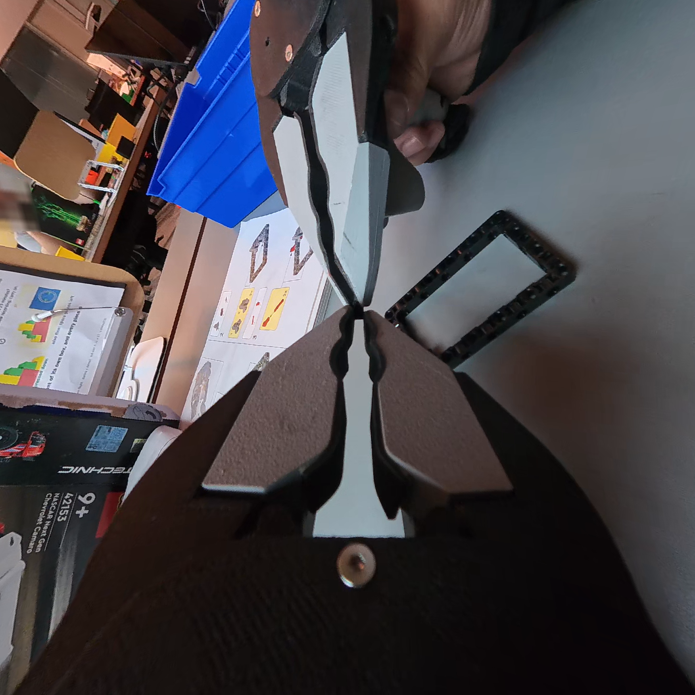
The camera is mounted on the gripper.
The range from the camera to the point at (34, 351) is 16in.
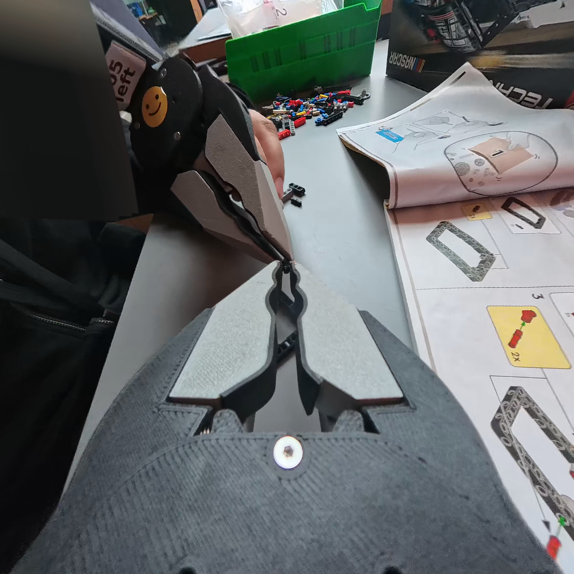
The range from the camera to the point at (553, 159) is 8in.
